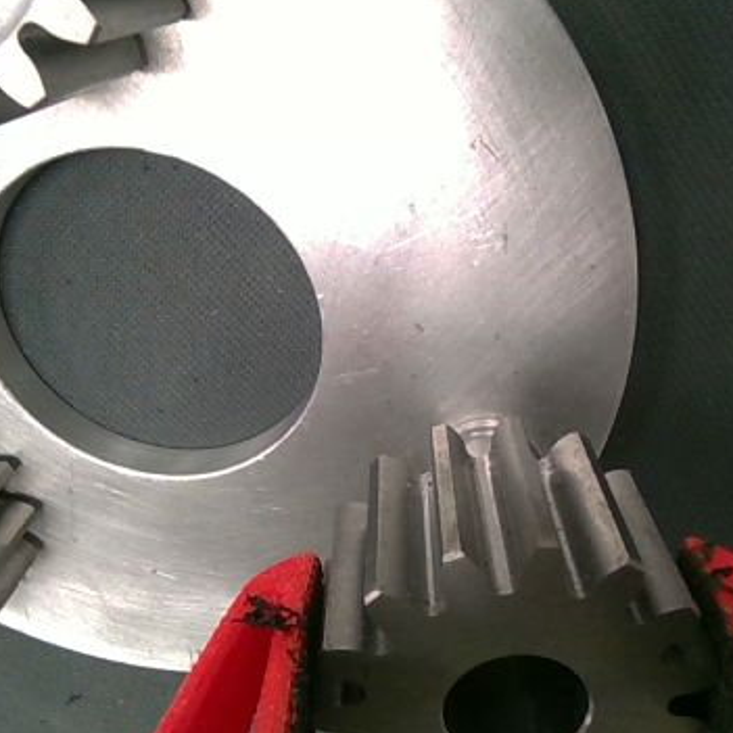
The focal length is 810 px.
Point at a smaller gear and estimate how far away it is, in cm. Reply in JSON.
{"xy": [508, 675], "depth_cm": 9.2}
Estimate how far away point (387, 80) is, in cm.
9.9
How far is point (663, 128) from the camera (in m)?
0.102
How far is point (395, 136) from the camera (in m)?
0.102
